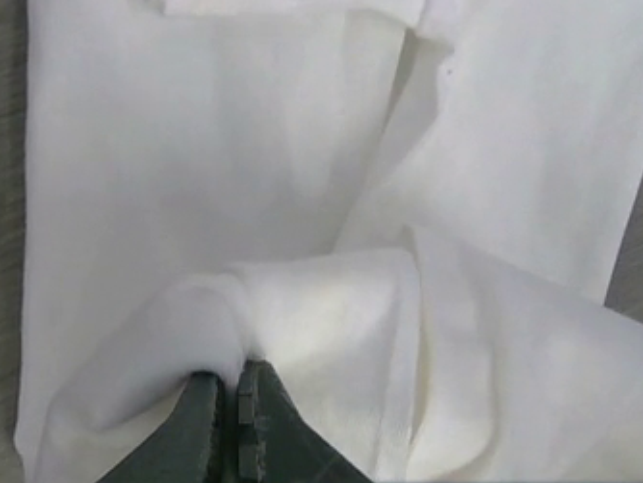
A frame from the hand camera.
**The surface at (16, 187) closer than 0.09 m to the lens? Answer yes or no.**
No.

**How far does the camera sit from the surface at (409, 25) in metres?**
0.225 m from the camera.

**At what distance from the camera does the surface at (180, 91) appear in metres?**
It's roughly 0.220 m from the lens.

